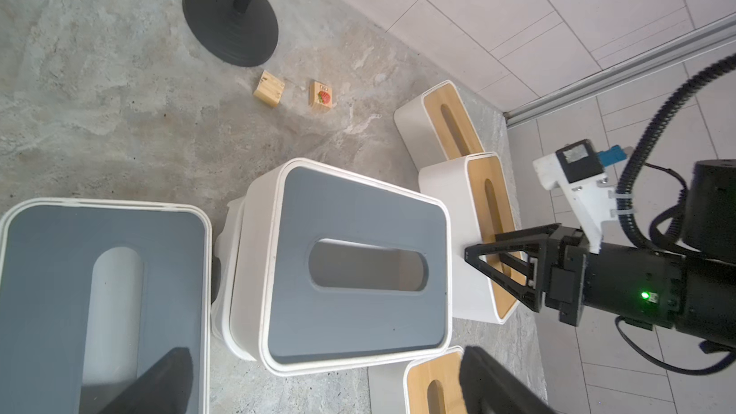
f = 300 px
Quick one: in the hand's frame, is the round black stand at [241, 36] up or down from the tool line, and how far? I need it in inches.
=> Move the gripper 3.0 in up.
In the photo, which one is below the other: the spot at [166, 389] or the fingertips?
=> In the photo, the spot at [166, 389] is below the fingertips.
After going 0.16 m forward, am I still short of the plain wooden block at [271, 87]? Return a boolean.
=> true
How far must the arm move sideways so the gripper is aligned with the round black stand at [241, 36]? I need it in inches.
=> Something like 4.1 in to the left.
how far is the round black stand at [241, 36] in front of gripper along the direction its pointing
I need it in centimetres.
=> Something like 32.7 cm.
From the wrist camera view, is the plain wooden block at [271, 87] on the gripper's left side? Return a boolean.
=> true
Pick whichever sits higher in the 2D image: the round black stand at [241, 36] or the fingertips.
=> In the 2D image, the round black stand at [241, 36] appears higher than the fingertips.
